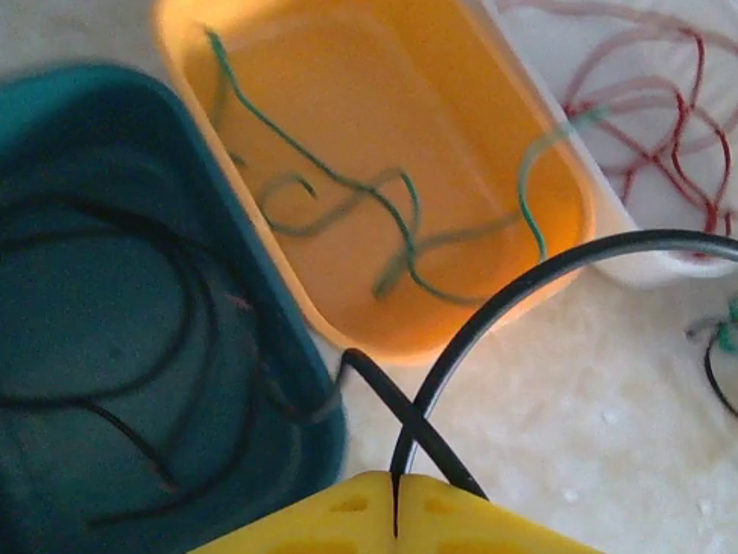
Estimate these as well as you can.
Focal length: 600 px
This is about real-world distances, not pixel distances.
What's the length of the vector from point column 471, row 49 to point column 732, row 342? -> ~24.1 centimetres
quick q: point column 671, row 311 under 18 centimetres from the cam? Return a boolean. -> false
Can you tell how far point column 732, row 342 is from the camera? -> ~36.3 centimetres
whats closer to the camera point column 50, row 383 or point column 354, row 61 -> point column 50, row 383
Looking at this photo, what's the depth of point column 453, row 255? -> ~35.1 centimetres
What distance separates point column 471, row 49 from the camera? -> ~33.4 centimetres
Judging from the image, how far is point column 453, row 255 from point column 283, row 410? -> ~13.1 centimetres
